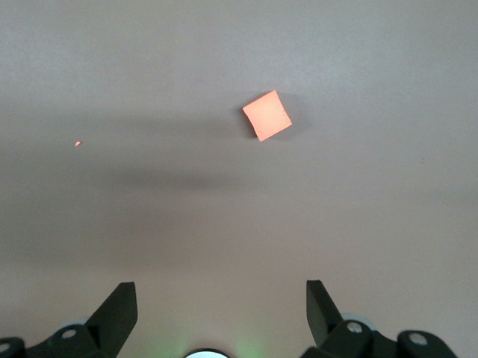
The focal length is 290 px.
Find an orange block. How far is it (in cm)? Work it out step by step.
Location: (267, 116)
Endpoints: (258, 98), (277, 133)
Size in the image = √((277 − 258)² + (133 − 98)²) = 40 px
Real size ≈ 6.8 cm
Distance from the camera = focal length × real size / size in the image = 290 × 6.8 / 40 = 49.3 cm
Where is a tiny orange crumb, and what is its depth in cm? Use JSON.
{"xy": [77, 143], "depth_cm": 54.5}
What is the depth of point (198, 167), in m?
0.550
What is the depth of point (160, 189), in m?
0.565
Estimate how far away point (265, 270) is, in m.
0.606
